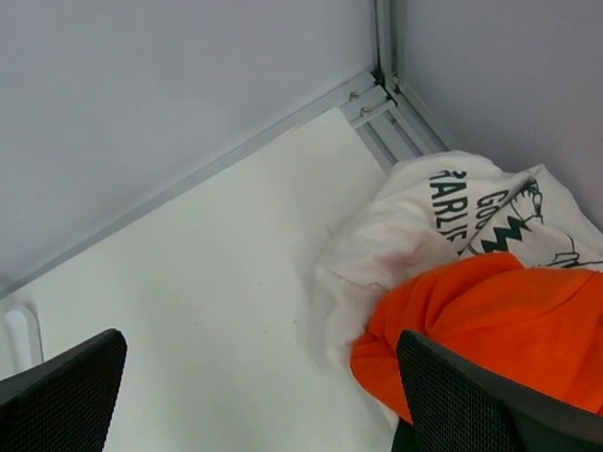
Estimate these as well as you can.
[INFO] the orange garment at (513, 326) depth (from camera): 31.3 cm.
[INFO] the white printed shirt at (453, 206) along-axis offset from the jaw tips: 23.2 cm.
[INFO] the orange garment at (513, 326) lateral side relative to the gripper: Right.
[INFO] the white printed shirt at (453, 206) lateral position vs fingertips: 16.8 cm right.
